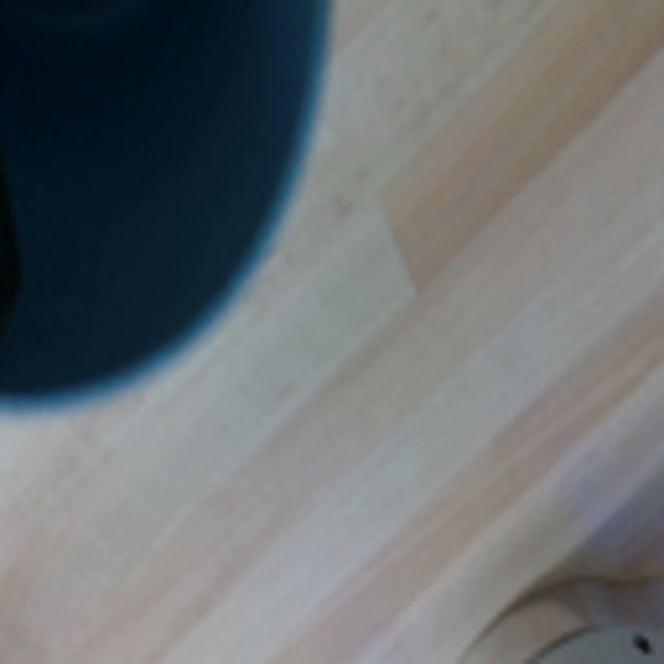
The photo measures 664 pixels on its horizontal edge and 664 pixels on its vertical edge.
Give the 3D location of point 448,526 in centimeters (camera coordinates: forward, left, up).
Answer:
(27.1, -4.9, -6.2)

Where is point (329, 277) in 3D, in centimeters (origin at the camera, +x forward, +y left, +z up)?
(20.5, 0.1, 1.3)

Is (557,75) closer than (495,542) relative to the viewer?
Yes

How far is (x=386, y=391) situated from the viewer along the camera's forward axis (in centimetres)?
23.1

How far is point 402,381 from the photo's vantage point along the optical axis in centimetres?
23.1

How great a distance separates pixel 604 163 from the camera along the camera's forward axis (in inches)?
8.51

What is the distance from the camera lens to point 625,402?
26.9 cm

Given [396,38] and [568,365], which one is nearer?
[396,38]

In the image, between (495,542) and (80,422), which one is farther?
(495,542)

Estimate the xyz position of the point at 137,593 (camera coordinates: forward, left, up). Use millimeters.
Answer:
(236, 71, -72)

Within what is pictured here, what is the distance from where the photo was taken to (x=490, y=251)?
8.60 inches

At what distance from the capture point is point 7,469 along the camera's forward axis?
20.0cm

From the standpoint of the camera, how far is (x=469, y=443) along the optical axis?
0.25m

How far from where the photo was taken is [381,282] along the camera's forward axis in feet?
0.69

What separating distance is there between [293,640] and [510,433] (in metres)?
0.11

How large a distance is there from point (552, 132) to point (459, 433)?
0.09 metres

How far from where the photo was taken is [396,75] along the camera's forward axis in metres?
0.18

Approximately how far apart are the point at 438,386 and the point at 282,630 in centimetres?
10.2

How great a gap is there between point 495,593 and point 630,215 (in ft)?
0.48

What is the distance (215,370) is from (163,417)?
20 mm
